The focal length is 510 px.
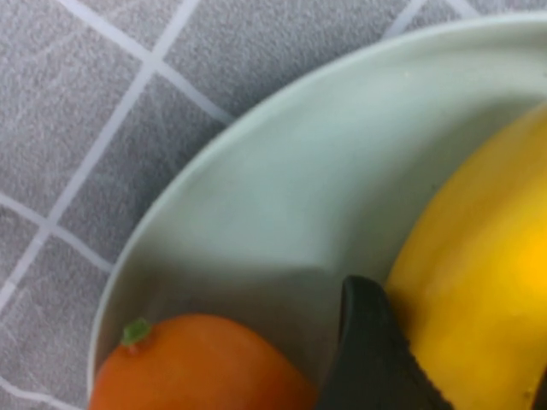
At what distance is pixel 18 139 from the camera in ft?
0.435

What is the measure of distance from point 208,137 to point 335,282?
0.053m

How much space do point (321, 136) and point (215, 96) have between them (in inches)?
1.10

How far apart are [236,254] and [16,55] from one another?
73 mm

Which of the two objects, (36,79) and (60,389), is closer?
(36,79)

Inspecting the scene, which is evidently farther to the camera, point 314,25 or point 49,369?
point 49,369

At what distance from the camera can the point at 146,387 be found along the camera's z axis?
112mm

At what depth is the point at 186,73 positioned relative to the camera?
127 mm

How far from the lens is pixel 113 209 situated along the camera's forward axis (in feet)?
0.461

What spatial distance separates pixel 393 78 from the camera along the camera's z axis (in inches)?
4.75

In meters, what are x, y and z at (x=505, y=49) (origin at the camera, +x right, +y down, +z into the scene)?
(0.052, -0.036, 0.116)

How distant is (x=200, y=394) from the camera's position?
11.0 centimetres

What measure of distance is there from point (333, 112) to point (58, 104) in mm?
68

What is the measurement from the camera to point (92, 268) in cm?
14.7

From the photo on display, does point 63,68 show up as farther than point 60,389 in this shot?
No

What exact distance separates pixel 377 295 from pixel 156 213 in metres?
0.055

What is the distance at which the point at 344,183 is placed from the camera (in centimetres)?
13.2

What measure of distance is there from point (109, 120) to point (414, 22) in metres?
0.078

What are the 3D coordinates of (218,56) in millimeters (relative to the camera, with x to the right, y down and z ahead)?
(-13, -38, 125)

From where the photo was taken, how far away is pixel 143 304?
0.137 m

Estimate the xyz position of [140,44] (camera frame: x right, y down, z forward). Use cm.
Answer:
(-3.1, -4.0, 12.4)
